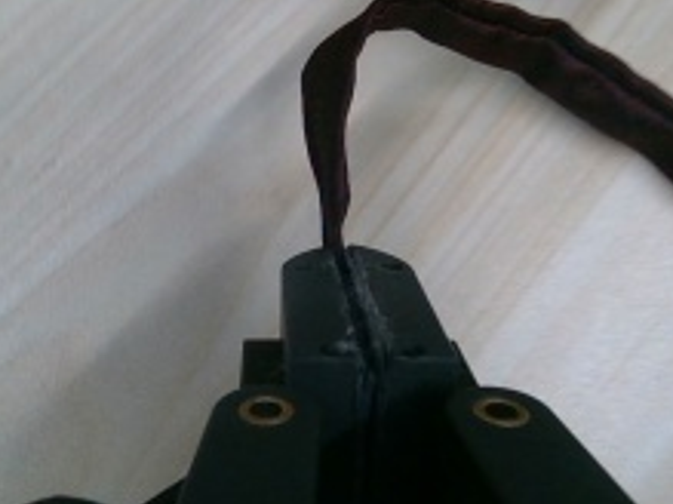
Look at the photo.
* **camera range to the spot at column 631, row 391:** 6 in.
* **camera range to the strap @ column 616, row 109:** 6 in.
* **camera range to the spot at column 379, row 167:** 6 in.
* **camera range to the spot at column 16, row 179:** 5 in.
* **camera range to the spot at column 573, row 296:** 6 in.
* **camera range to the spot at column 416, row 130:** 6 in.
